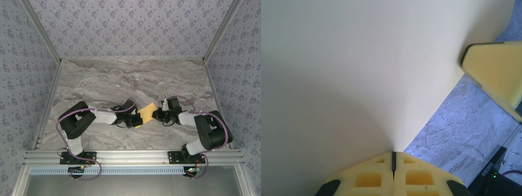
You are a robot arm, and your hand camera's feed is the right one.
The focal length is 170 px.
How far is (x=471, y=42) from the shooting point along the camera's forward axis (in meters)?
0.115

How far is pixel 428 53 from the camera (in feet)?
0.286

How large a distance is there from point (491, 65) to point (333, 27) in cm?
8.7

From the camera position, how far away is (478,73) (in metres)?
0.102

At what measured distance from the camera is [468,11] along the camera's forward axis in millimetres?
99

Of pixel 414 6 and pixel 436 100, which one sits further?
pixel 436 100

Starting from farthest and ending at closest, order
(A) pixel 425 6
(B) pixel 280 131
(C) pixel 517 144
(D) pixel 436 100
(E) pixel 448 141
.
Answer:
(C) pixel 517 144 > (E) pixel 448 141 > (D) pixel 436 100 > (A) pixel 425 6 > (B) pixel 280 131

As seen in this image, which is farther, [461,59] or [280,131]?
[461,59]

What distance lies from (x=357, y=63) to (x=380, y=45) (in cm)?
1.2

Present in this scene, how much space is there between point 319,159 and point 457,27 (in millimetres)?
97

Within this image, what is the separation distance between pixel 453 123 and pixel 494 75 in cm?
5.6

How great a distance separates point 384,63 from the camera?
0.230 feet

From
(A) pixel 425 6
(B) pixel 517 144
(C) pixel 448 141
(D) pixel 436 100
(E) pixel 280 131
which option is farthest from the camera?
(B) pixel 517 144

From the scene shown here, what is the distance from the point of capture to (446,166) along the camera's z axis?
0.163 meters

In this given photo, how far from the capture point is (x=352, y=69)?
6.1 cm

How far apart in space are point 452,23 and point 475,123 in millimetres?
125

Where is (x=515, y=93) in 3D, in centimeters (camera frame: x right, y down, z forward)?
(6.5, -0.2, 8.8)

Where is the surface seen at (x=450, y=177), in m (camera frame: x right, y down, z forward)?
(0.023, 0.030, 0.064)

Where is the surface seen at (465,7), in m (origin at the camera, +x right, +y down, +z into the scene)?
(0.042, -0.051, 0.095)

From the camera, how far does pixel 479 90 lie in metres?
0.155

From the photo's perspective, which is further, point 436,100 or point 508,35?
point 508,35

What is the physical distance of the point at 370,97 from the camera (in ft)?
0.231

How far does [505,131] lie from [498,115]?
0.114 meters
